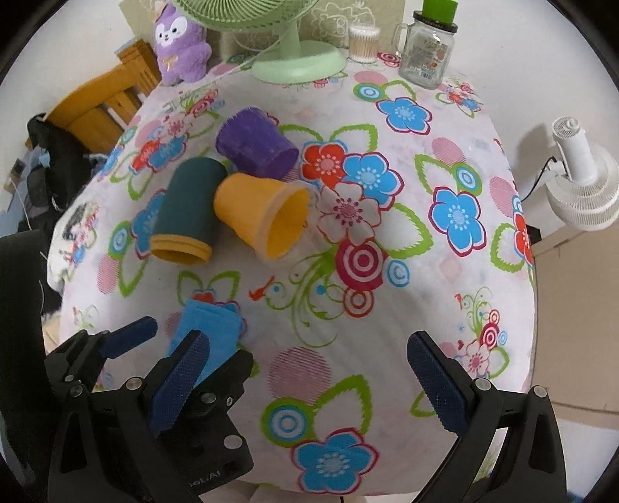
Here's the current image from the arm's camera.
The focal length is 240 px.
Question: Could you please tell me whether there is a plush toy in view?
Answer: Yes, there is a plush toy at the back of the table.

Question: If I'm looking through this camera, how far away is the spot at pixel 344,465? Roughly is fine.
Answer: 17 centimetres.

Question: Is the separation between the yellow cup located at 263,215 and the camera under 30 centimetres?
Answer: Yes.

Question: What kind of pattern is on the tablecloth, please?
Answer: Colourful flowers, leaves and circles

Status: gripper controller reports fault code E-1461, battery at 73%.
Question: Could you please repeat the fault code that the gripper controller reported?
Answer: E-1461

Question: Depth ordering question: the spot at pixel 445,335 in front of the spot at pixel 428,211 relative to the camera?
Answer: Yes.

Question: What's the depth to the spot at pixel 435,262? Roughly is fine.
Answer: 22 centimetres.

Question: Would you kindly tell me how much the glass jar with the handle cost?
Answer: I can't tell its price from the photo.

